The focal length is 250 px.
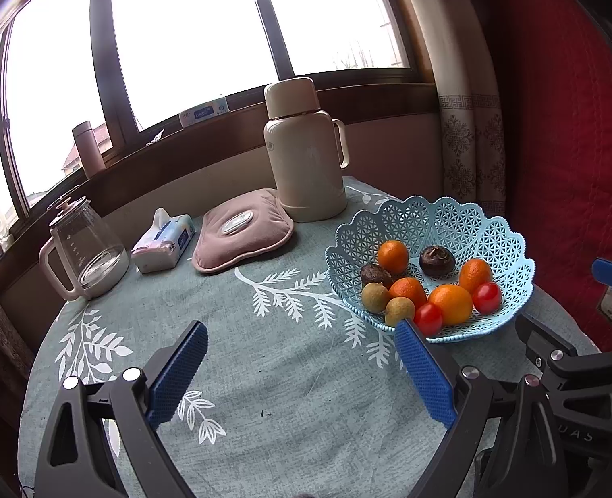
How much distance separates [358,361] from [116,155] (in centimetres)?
82.0

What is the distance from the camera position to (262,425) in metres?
0.161

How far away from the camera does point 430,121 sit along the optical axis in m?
0.737

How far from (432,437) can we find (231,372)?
7.28 inches

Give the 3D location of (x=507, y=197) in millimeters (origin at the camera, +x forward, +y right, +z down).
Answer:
(727, 798, -205)

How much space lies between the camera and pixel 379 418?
0.486ft

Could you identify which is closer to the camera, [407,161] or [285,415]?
[285,415]

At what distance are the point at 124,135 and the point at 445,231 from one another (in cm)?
84.8

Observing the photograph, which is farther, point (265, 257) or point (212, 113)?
point (212, 113)

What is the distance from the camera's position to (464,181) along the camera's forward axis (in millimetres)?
737

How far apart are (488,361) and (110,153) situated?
94.2 cm

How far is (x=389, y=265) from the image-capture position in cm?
25.8

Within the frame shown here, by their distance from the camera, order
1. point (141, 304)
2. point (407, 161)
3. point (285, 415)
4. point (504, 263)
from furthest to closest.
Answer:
point (407, 161)
point (141, 304)
point (504, 263)
point (285, 415)

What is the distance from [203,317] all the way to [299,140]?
0.292m

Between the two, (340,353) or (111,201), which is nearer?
(340,353)

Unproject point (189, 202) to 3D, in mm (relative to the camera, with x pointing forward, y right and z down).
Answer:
(590, -302, -122)

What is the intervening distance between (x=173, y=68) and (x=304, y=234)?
0.681 meters

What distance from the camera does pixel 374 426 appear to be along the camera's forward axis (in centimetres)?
14.5

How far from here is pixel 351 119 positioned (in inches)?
25.37

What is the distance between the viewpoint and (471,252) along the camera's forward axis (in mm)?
250

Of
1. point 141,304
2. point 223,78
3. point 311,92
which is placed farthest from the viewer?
point 223,78

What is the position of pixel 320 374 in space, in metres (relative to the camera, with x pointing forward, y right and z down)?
(0.192, 0.012, 0.107)

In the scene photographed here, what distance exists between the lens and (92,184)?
18.14 inches
